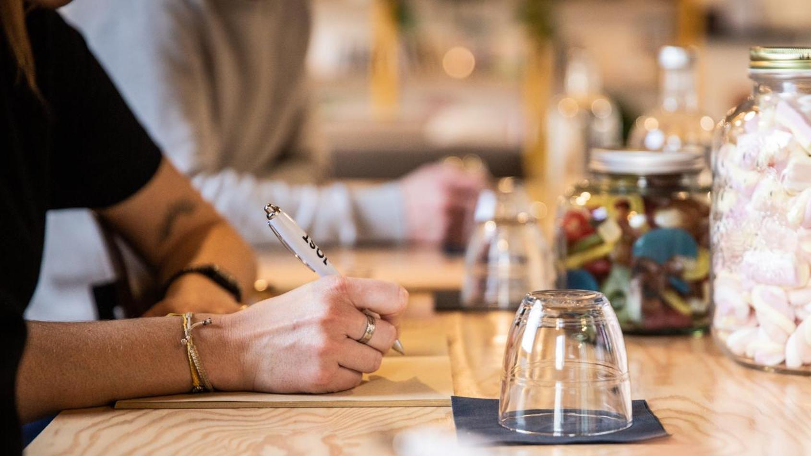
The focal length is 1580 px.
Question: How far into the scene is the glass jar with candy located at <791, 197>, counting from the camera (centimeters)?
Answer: It's roughly 113 centimeters from the lens.

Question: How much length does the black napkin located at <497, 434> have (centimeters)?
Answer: It's about 14 centimeters long.

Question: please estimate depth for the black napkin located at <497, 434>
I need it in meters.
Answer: 1.01 meters from the camera.

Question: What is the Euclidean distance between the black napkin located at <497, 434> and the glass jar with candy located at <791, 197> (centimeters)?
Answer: It comes to 29 centimeters.

